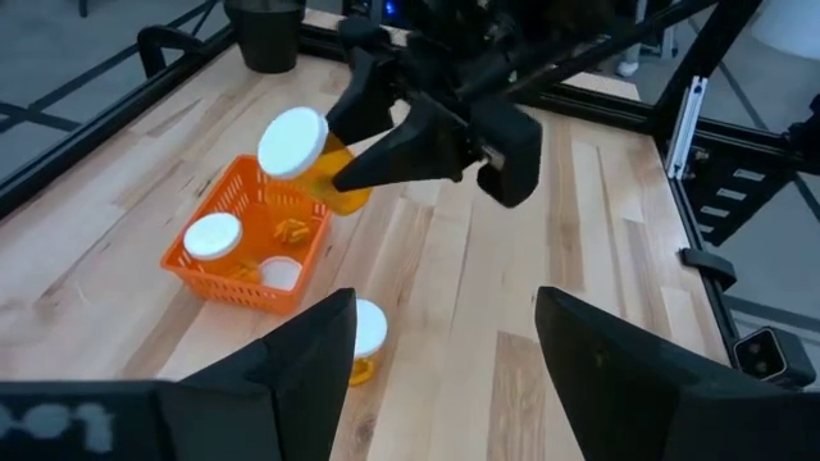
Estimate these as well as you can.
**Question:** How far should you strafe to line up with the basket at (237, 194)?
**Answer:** Left by 18.8 centimeters

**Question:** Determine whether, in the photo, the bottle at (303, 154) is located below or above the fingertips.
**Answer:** Above

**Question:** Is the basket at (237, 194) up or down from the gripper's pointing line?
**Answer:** Down

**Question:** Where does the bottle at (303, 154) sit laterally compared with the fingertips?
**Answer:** Left by 7.1 centimeters

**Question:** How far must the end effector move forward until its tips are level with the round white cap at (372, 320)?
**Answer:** 16.8 centimeters

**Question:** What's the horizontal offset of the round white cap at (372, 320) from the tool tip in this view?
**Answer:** Left by 4.1 centimeters

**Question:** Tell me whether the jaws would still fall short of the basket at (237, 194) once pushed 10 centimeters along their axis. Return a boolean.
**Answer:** True

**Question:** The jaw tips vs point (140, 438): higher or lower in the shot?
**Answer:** Higher

